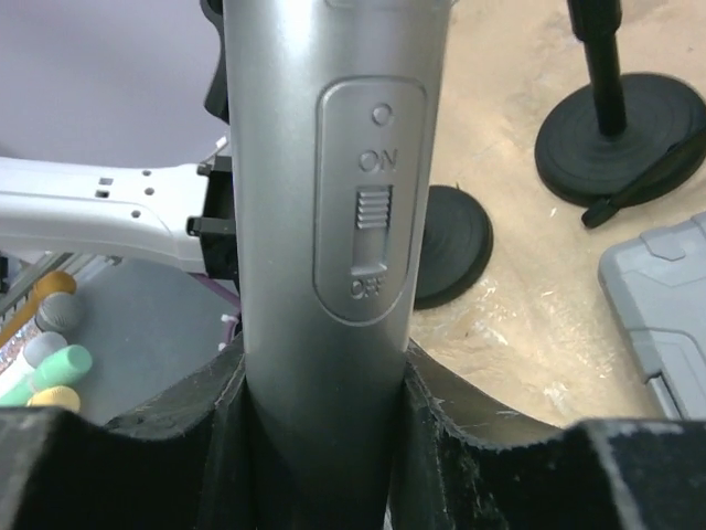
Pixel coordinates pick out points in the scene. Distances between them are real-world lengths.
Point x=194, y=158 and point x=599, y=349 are 53.3cm apart.
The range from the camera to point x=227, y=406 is 8.0cm.
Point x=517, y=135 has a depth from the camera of 40.9cm.
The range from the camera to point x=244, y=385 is 9.6cm.
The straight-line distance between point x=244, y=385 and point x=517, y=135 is 37.5cm.
